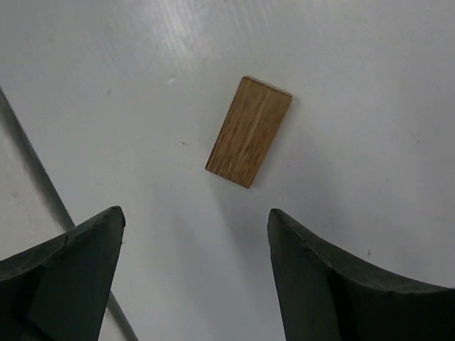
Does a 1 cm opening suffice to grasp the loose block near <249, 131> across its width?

no

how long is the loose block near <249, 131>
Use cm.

about 5.9 cm

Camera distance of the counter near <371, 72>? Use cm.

about 18.1 cm

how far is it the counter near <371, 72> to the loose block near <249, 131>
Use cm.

about 7.3 cm

